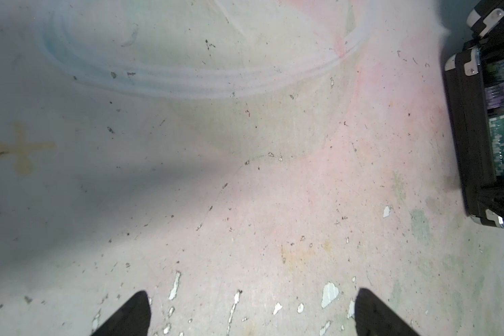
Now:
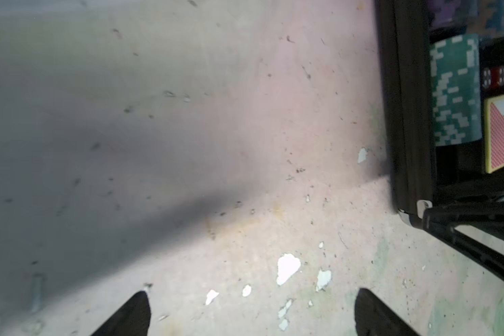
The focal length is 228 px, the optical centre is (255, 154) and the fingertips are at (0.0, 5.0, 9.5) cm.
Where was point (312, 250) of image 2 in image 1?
[347, 282]
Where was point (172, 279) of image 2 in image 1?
[255, 289]
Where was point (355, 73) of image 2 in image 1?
[385, 150]
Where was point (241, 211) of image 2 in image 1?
[304, 243]
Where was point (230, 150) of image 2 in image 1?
[301, 197]
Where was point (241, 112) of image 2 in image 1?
[312, 171]
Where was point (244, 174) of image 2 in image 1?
[309, 216]
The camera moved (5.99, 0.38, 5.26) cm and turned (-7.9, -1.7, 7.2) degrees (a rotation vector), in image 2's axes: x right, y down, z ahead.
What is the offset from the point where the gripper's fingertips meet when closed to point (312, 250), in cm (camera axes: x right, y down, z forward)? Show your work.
In image 1: (347, 282)
Lens distortion: small
Corrected for the turn = (347, 282) rotated by (7.9, 1.7, -7.2) degrees = (362, 233)
Parallax in x = 362 - 312 = 50 px
Pixels from centre = 362 - 255 = 107 px
Depth = (focal length × move right - pixels from centre × move ahead) / parallax = (228 × 5.99 - 107 × 5.26) / 50 = (1365.72 - 562.82) / 50 = 802.9 / 50 = 16.1 cm
Right of the camera ≈ 4.0 cm
Down from the camera ≈ 6.3 cm
Offset = (right, down, depth) - fingertips = (4.0, 6.3, 16.1) - (0.0, 5.0, 9.5) = (4.0, 1.3, 6.6) cm
Would the fingertips close on that exact spot? no
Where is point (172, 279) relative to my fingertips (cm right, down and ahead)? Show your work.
In image 1: (255, 289)
Lens distortion: small
Corrected for the turn = (255, 289) rotated by (7.9, 1.7, -7.2) degrees = (275, 248)
Parallax in x = 275 - 172 = 103 px
Pixels from centre = 275 - 255 = 20 px
Depth = (focal length × move right - pixels from centre × move ahead) / parallax = (228 × 5.99 - 20 × 5.26) / 103 = (1365.72 - 105.2) / 103 = 1260.52 / 103 = 12.2 cm
Right of the camera ≈ -4.4 cm
Down from the camera ≈ 6.2 cm
Offset = (right, down, depth) - fingertips = (-4.4, 6.2, 12.2) - (0.0, 5.0, 9.5) = (-4.4, 1.2, 2.7) cm
Would the fingertips close on that exact spot? no
